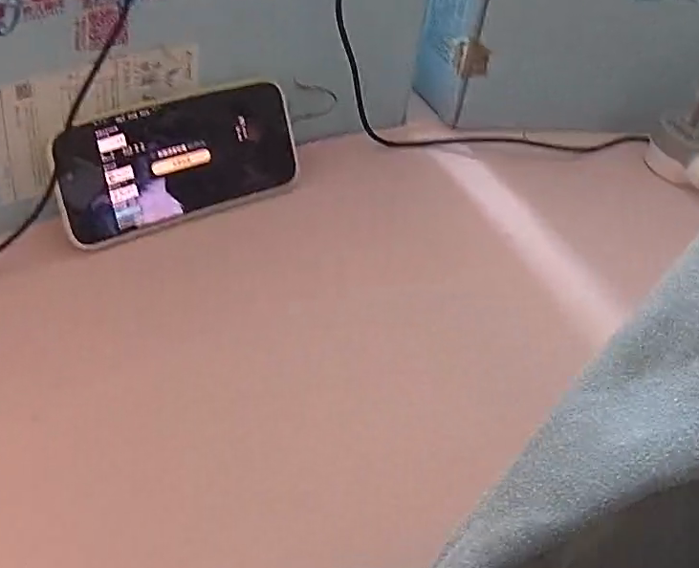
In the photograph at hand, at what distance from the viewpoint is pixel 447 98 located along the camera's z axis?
54.8 centimetres

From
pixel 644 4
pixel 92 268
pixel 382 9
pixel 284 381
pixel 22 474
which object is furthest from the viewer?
pixel 644 4

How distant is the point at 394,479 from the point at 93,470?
0.430 ft

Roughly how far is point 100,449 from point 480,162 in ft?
1.133

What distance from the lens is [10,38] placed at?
0.331 m

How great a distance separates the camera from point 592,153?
0.565 m

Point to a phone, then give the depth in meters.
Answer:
(177,163), 0.414 meters

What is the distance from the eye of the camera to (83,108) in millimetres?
384

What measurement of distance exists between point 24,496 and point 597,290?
0.337 metres

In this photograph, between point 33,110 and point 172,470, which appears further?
point 33,110

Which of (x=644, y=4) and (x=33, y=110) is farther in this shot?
(x=644, y=4)

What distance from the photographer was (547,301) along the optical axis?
0.406 meters

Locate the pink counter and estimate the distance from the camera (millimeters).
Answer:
(48, 484), 276 millimeters

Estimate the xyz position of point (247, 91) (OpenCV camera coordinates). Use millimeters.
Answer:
(-64, -121, 432)

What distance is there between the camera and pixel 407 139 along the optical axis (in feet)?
1.729

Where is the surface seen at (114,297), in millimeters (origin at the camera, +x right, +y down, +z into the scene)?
(-124, 4, 366)

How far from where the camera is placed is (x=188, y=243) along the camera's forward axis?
407mm

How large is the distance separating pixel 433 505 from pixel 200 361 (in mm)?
131

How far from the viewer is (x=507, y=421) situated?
1.090ft
